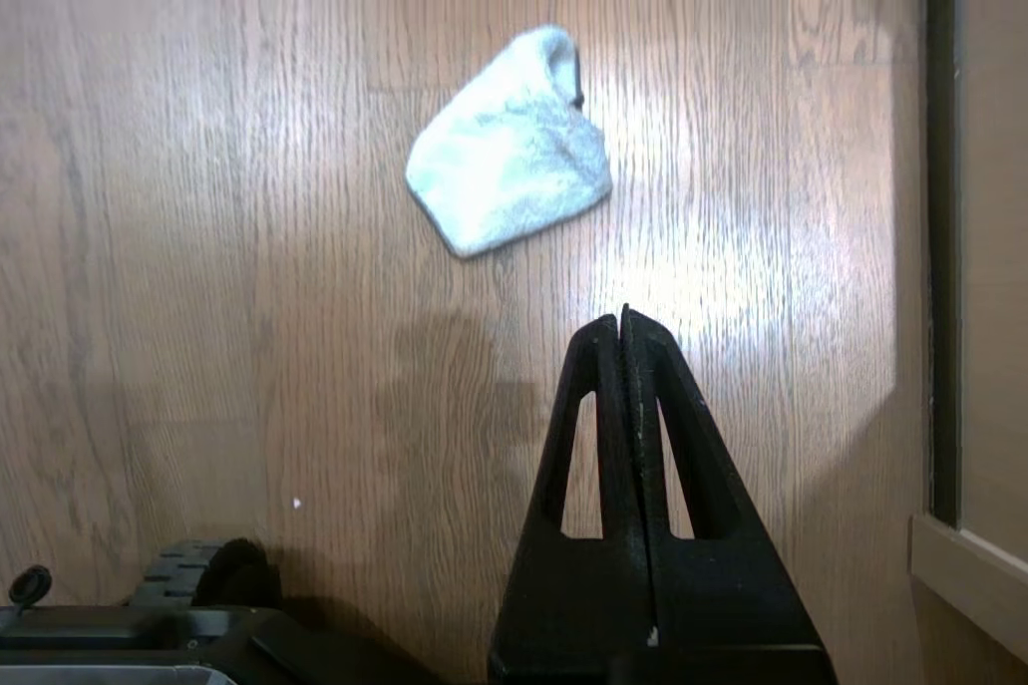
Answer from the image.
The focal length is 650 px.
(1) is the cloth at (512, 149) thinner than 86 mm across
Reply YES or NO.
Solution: NO.
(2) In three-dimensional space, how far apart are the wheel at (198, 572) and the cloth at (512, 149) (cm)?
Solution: I'd say 41.9 cm.
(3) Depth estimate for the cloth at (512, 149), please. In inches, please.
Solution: About 20.9 in.
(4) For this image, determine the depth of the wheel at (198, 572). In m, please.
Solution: Depth: 0.500 m.
